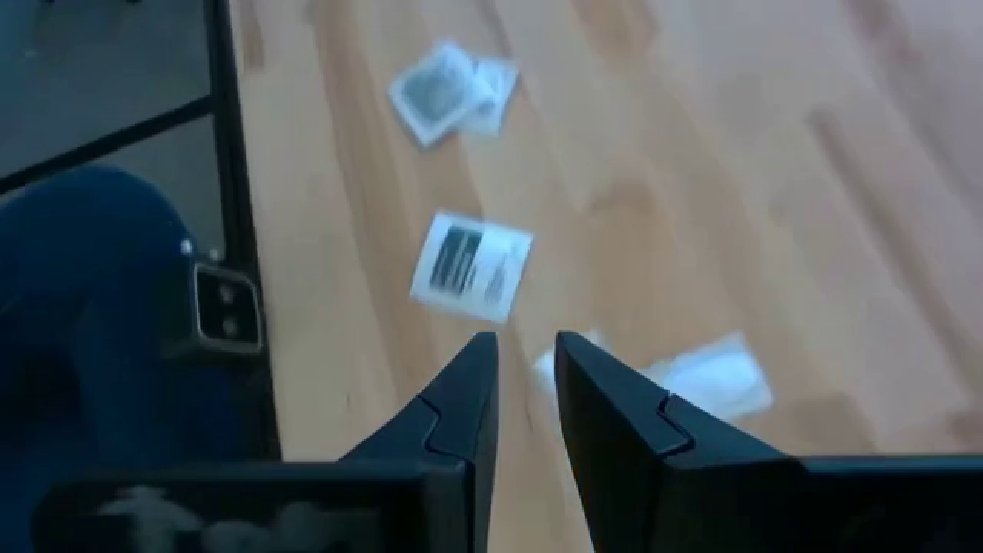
How long is a straight line from the fingertips to the pale packet at (699, 377)?

155mm.

